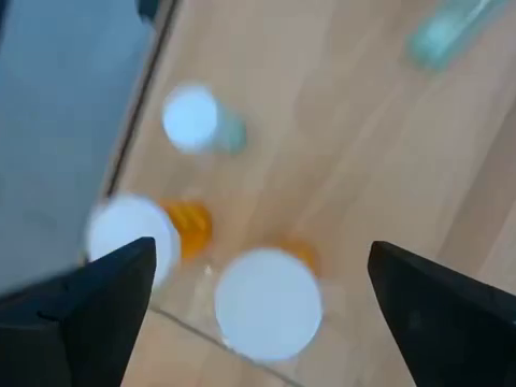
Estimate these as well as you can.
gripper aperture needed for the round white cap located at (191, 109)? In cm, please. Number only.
2.6
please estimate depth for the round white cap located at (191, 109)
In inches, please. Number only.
6.1
